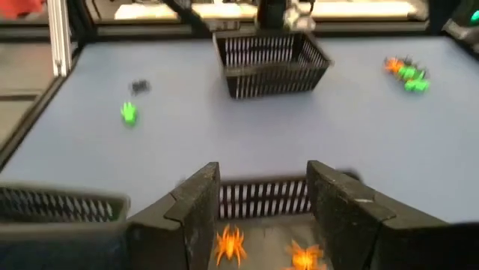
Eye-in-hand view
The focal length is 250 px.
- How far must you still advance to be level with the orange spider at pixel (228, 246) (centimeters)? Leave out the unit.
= 7.0
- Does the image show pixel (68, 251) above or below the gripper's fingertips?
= below
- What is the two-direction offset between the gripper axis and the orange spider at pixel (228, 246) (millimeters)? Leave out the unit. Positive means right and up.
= [-20, -110]
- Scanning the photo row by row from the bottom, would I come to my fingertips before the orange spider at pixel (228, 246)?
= no
